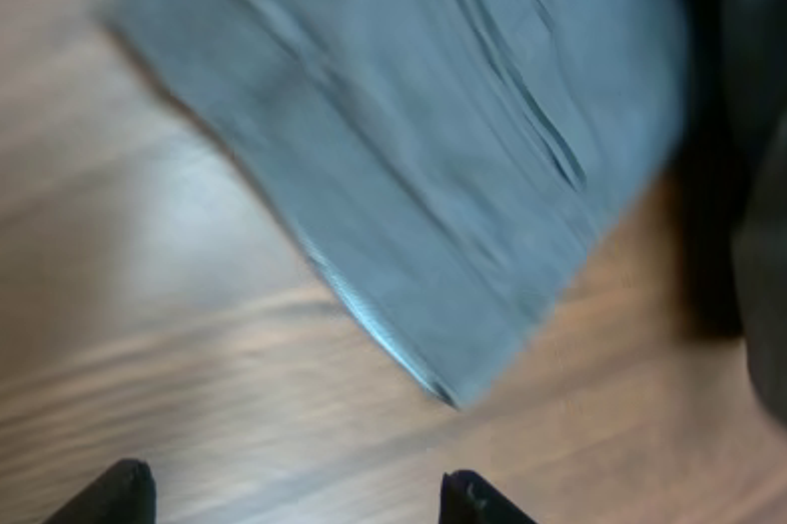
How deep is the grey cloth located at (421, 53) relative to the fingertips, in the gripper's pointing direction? It's 20.0 cm.
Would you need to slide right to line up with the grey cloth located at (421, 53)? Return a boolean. True
